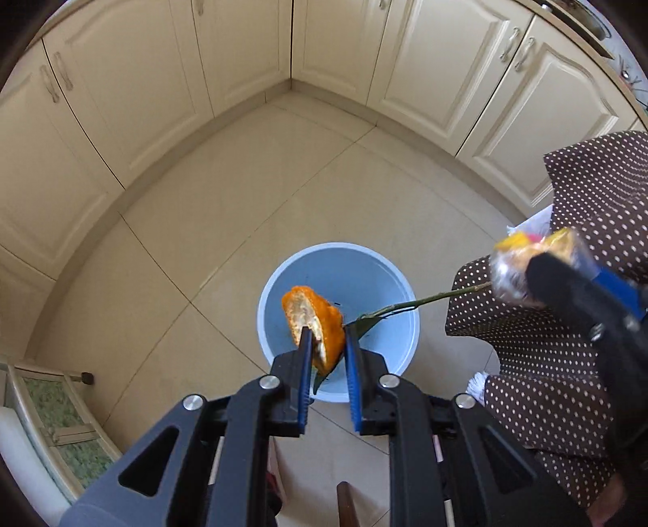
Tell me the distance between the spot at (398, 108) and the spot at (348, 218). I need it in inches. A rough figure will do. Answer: 19 in
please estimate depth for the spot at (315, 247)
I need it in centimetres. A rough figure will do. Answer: 38 cm
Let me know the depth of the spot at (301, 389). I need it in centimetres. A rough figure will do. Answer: 8 cm
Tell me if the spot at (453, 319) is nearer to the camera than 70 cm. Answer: yes
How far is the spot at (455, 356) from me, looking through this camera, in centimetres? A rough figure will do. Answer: 59 cm
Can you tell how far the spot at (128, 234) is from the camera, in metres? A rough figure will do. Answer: 0.63 m
